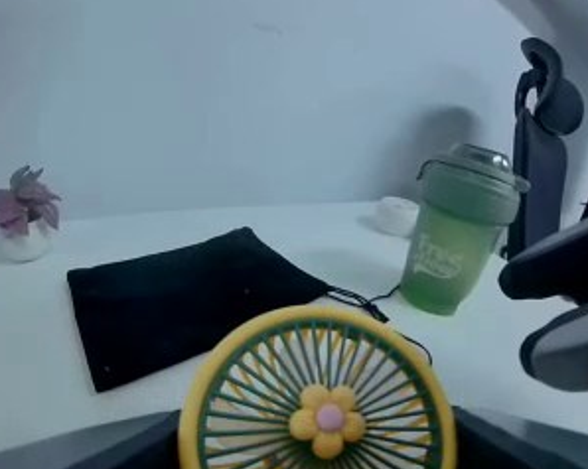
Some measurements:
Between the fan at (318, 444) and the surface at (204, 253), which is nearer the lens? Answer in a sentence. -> Of the surface at (204, 253) and the fan at (318, 444), the camera is closer to the fan at (318, 444).
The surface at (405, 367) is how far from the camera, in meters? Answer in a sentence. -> The surface at (405, 367) is at a depth of 0.094 m.
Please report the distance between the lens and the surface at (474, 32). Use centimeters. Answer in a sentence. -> Seen from the camera, the surface at (474, 32) lies at a depth of 59.4 cm.
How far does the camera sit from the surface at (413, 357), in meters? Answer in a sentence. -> The range from the camera to the surface at (413, 357) is 0.095 m.
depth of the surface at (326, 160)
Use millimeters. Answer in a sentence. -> The surface at (326, 160) lies at roughly 579 mm from the camera.
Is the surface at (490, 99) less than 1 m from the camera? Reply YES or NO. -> YES
